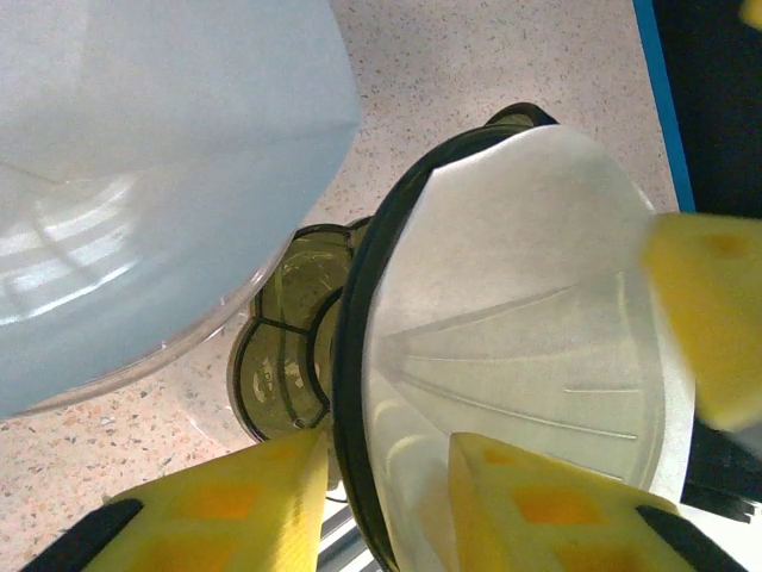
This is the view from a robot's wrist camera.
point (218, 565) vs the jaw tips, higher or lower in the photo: lower
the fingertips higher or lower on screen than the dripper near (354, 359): lower
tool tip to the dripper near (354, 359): 31 millimeters
